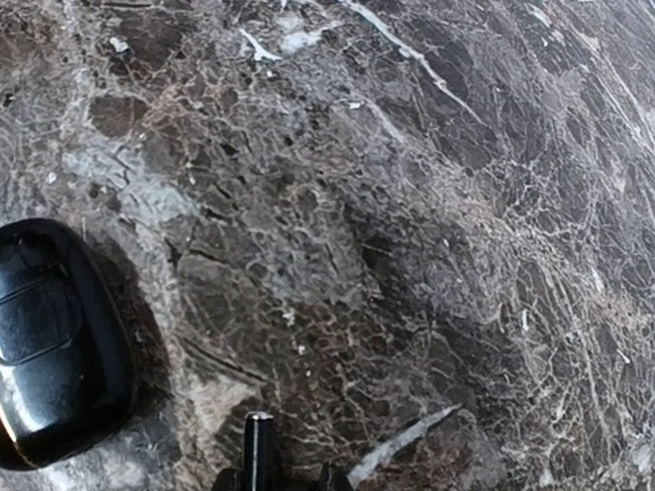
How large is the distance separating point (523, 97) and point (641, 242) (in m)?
0.077

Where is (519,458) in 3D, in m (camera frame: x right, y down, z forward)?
(0.058, 0.061, 0.115)

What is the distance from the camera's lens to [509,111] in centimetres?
15.8

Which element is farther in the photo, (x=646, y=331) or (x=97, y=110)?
(x=646, y=331)

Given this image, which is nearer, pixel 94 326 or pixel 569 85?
pixel 94 326

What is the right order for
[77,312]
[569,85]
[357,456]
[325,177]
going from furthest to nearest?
1. [569,85]
2. [325,177]
3. [357,456]
4. [77,312]

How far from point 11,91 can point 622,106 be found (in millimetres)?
257

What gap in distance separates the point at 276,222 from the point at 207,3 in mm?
86

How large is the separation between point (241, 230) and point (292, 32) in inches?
2.98

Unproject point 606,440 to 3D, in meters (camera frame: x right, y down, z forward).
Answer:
(0.097, 0.064, 0.125)

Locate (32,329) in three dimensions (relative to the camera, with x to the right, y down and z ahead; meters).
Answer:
(-0.056, 0.016, 0.073)

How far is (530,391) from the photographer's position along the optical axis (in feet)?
0.401

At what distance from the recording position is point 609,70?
19.5cm

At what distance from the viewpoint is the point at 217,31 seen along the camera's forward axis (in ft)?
0.446

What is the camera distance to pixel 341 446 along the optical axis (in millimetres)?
104

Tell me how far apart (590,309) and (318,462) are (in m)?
0.105

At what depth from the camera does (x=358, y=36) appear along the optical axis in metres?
0.150

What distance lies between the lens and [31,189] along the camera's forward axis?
0.339ft

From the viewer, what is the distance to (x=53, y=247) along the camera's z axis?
0.082 meters

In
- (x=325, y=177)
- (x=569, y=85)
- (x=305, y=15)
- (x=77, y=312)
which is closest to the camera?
(x=77, y=312)

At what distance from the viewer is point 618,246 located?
0.153m

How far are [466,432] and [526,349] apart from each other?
0.106 ft

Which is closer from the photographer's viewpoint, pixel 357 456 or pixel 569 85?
pixel 357 456
